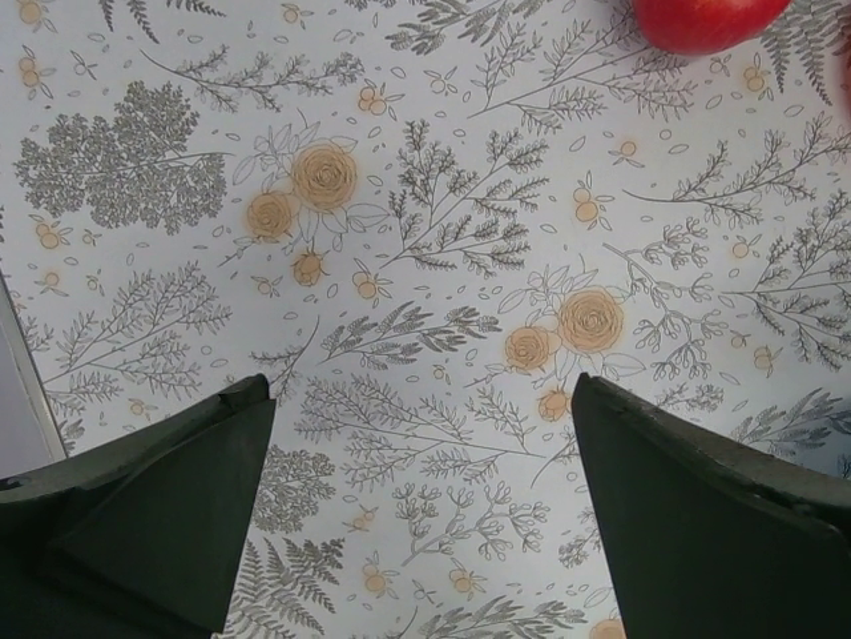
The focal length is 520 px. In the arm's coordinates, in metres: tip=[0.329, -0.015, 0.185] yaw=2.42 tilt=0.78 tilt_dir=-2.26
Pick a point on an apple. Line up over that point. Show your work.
Apple: pixel (698, 20)
Where the gripper would land: (435, 325)
Error right in the image: about 0.124 m
Error up in the image: about 0.148 m
Image right, in the arm's axes = (cos(yaw), sin(yaw)) = (cos(2.42), sin(2.42)) = (-0.751, 0.661)
Image up, in the arm's axes = (-sin(yaw), cos(yaw)) = (-0.661, -0.751)
Move = error right * image right + error up * image up = 0.124 * (-0.751, 0.661) + 0.148 * (-0.661, -0.751) = (-0.191, -0.029) m
New position = tip + move = (0.329, -0.015) + (-0.191, -0.029) = (0.138, -0.044) m
Distance to move = sqrt((-0.191)^2 + (-0.029)^2) = 0.193 m
Lined up before moving (within 0.02 m)? 0.193 >= 0.02, so no
